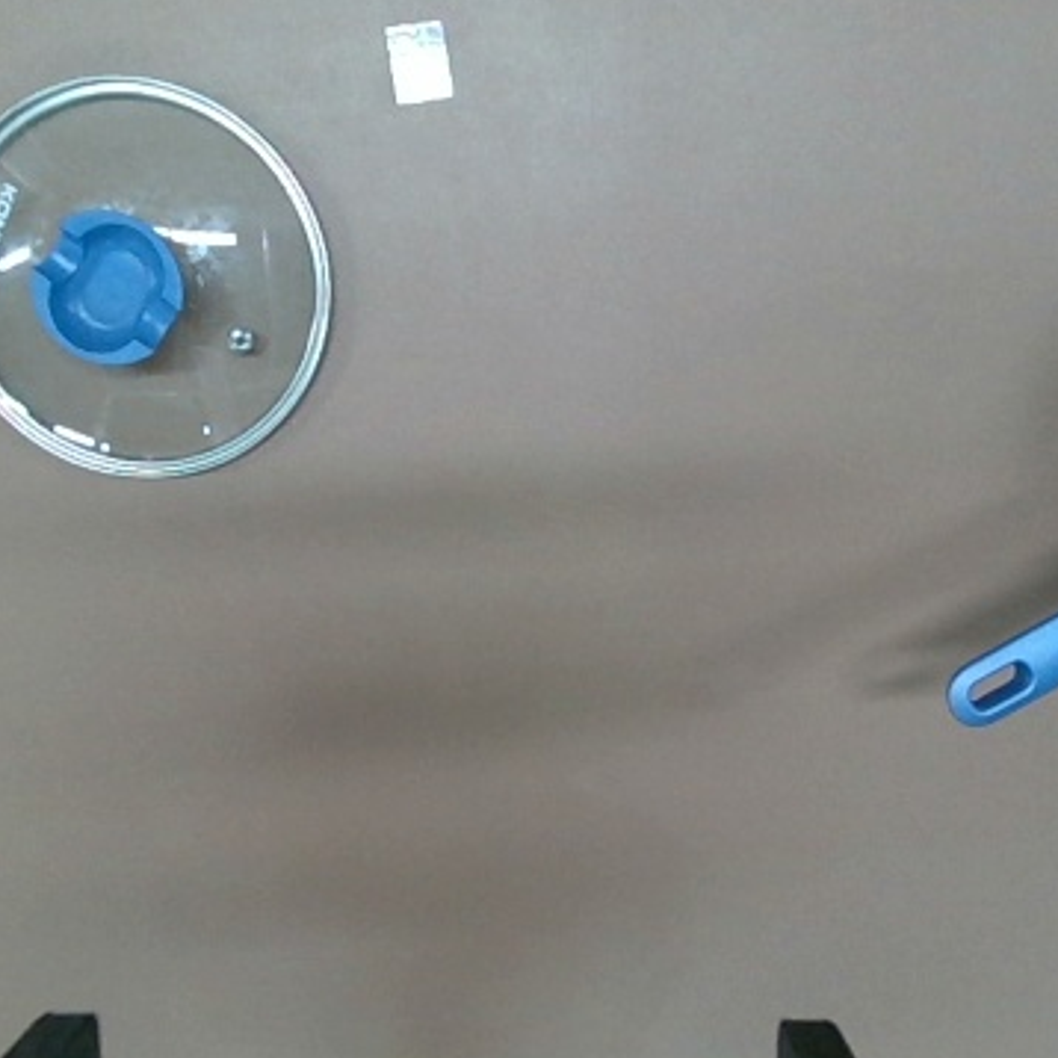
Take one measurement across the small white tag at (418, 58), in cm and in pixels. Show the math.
True span ≈ 3.1 cm
Edge pixels: (413, 25), (425, 100)
Apparent span = sqrt((425 - 413)^2 + (100 - 25)^2) = 76 px
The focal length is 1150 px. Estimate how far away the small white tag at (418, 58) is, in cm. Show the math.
Distance = focal length * true span / apparent span = 1150 * 3.1 / 76 = 46.9 cm
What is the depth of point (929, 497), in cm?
55.6
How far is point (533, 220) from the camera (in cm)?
50.7
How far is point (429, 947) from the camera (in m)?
0.62
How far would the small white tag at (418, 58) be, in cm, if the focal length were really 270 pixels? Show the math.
Distance = focal length * true span / apparent span = 270 * 3.1 / 76 = 11.0 cm
